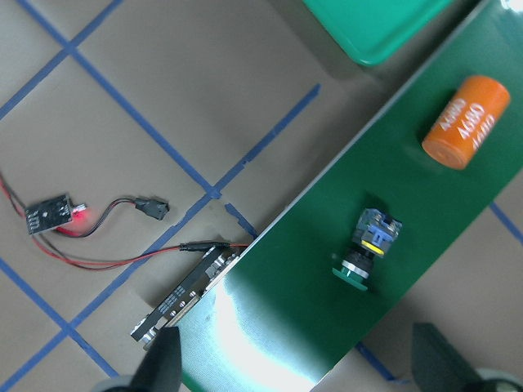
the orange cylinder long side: 10 centimeters
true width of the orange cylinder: 5 centimeters
